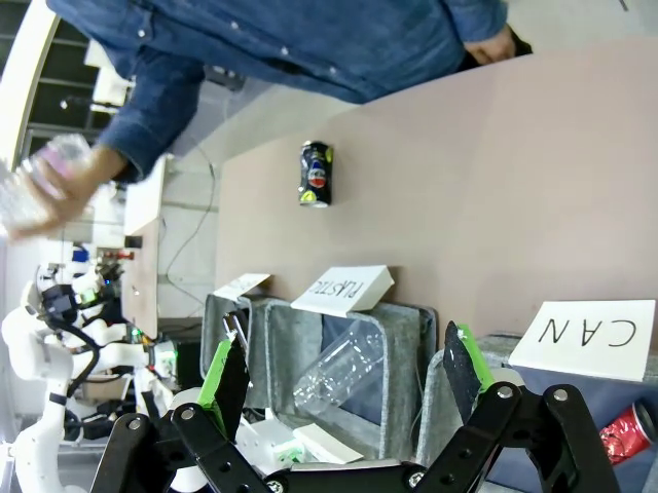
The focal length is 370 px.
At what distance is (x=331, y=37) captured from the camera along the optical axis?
1.516 ft

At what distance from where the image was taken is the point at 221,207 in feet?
3.44

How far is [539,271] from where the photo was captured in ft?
1.21

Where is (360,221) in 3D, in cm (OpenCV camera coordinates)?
(5.0, -5.2, 60.3)

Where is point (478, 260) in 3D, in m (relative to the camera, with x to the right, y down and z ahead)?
(0.182, 0.009, 0.434)

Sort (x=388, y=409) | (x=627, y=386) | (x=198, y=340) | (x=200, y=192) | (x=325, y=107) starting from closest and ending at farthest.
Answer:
(x=627, y=386) < (x=388, y=409) < (x=198, y=340) < (x=325, y=107) < (x=200, y=192)

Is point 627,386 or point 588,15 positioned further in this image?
point 588,15

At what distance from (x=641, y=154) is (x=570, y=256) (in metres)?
0.14

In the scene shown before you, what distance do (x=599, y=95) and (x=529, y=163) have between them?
12.1 cm

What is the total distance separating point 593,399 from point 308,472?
36.5cm

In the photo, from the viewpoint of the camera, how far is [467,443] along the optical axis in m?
0.08

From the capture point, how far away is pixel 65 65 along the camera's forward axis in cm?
424.1

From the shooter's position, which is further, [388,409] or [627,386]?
[388,409]

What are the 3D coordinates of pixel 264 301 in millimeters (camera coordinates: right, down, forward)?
(-126, 94, 722)

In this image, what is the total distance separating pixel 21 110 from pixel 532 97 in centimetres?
626.6

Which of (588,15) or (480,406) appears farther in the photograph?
(588,15)

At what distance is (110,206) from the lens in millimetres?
4909

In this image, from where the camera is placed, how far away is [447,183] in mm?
473

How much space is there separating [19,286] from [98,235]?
1.50 m

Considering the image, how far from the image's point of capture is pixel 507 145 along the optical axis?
1.323 ft

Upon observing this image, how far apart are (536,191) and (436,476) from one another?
0.39 metres

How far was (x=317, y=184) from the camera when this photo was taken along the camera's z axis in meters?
0.63

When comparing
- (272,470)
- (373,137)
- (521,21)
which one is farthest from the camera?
(521,21)
